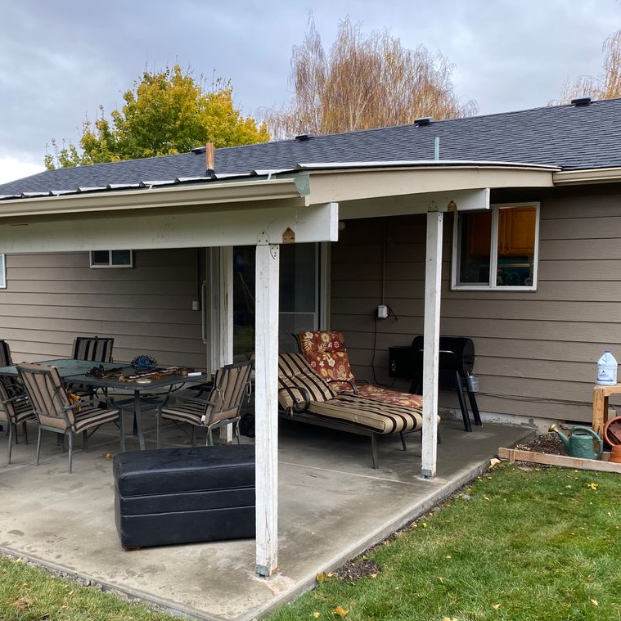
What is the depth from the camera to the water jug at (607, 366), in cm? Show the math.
Edge pixels: (607, 350), (606, 385)
True size across the line of sight ~ 30.0 cm
Size in pixels = sqrt((607 - 606)**2 + (385 - 350)**2) = 35 px
Focal length ~ 680 px
Distance from the camera = focal length * true size / size in pixels = 680 * 30.0 / 35 = 582.9 cm
